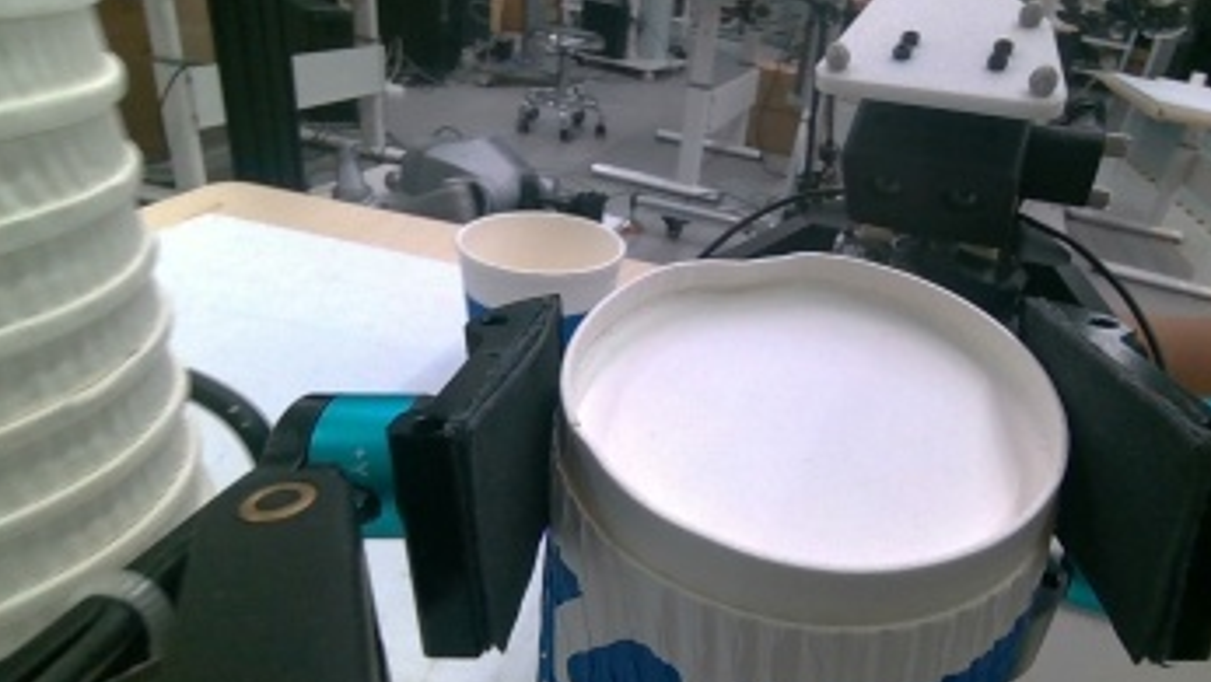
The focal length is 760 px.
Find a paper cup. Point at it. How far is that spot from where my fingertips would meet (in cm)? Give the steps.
Where the fingertips would meet: at (785, 392), depth ≈ 11.4 cm
Paper cup: at (810, 442), depth ≈ 9.0 cm
Ahead = object depth - fingertip depth = 9.0 - 11.4 = -2.4 cm
Right of the fingertips ≈ 0.1 cm
Down from the fingertips ≈ 0.4 cm
Straight-line distance = √(ahead² + right² + down²) = √((-2.4)² + 0.1² + 0.4²) = 2.4 cm
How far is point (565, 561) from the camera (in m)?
0.09
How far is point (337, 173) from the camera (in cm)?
231.3
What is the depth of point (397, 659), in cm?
25.7
